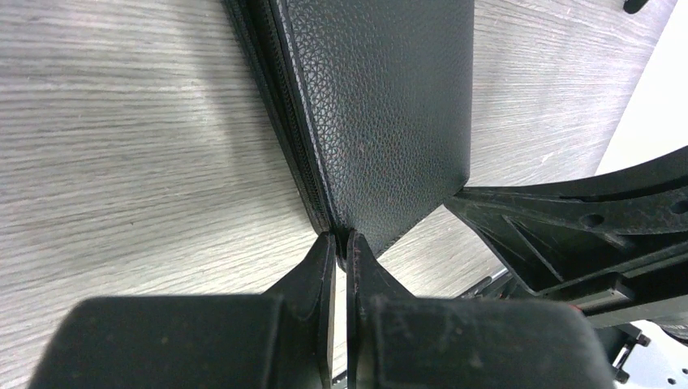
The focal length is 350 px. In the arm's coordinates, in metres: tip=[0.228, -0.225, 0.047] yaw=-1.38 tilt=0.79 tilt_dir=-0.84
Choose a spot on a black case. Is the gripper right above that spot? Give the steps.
Black case: at (382, 98)
Spot straight below the gripper: (289, 205)
Offset right in the picture ≈ 0.034 m
Offset up in the picture ≈ 0.051 m
Picture right, in the arm's axes = (cos(yaw), sin(yaw)) = (cos(-1.38), sin(-1.38)) = (0.190, -0.982)
Picture up, in the arm's axes = (-sin(yaw), cos(yaw)) = (0.982, 0.190)
Move = offset right × picture right + offset up × picture up = 0.034 × (0.190, -0.982) + 0.051 × (0.982, 0.190) = (0.057, -0.024) m
Goal = tip + move = (0.228, -0.225) + (0.057, -0.024) = (0.285, -0.249) m
Length of the move = √(0.057² + (-0.024)²) = 0.062 m
Lined up (within 0.02 m)? 0.062 ≥ 0.02, so no
